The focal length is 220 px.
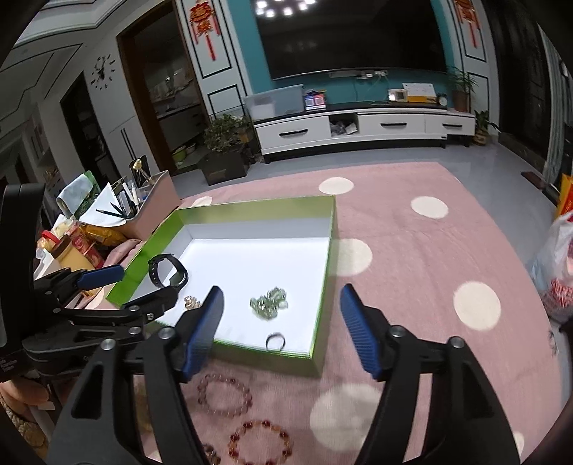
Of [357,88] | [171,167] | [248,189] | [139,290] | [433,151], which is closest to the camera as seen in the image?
[139,290]

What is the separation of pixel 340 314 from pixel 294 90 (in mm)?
1701

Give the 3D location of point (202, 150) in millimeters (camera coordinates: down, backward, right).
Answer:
(-1309, -3197, -1300)

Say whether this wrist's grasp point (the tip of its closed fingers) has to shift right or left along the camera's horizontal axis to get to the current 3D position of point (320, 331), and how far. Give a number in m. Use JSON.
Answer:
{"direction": "right", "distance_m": 0.027}

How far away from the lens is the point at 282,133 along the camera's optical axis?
66.01 inches

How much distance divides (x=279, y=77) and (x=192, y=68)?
0.890 meters

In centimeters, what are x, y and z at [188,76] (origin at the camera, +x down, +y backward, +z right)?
(-281.0, -296.6, -171.5)

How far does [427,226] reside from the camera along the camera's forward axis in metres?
0.290

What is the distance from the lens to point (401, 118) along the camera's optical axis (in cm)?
142.7

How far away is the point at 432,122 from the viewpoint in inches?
54.22

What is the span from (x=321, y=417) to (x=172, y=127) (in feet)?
11.661

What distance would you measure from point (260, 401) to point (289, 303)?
120 millimetres

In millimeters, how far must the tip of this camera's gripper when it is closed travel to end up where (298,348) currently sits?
111

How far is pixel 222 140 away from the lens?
183.0 cm

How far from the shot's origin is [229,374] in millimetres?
192

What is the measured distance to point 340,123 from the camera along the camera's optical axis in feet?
5.381

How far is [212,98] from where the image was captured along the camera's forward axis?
5.861 ft

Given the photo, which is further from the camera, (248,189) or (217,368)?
(248,189)

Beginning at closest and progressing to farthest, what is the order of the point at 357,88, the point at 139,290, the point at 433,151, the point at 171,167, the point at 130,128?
the point at 139,290, the point at 433,151, the point at 357,88, the point at 130,128, the point at 171,167

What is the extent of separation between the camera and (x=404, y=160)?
1.433 m

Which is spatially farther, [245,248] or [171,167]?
[171,167]

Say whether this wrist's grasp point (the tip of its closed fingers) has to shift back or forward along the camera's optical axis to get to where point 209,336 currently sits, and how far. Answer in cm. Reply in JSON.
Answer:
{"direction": "back", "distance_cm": 4.1}

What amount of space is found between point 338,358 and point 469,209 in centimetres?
34.1

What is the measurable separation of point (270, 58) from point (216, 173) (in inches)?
45.33

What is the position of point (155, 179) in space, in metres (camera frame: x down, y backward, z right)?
(-0.142, -0.516, -0.348)

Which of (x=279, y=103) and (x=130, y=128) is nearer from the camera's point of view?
(x=279, y=103)

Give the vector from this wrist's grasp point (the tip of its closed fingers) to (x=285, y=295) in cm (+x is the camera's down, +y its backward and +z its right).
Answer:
(4.0, -13.1, 0.2)
